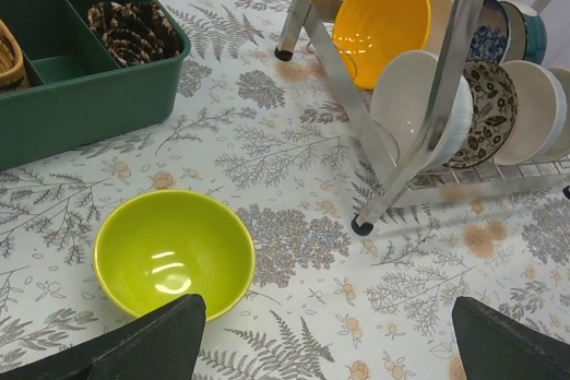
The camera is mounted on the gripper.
<question>Straight-line distance, gripper fingertips to the orange-yellow bowl at (382,23)? In cm, please.</question>
<answer>44.2 cm from the fingertips.</answer>
<question>Identify the one nearer the gripper fingertips: the lime-green bowl at (169,244) or the white bowl at (541,119).</question>
<answer>The lime-green bowl is the closer one.</answer>
<question>What's the distance between the gripper's fingertips and the dark floral bowl at (495,97)? In cm, please.</question>
<answer>37.3 cm in a straight line.</answer>
<question>The gripper tips — how far from the green tray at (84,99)? In cm, please.</question>
<answer>Roughly 30.1 cm.</answer>
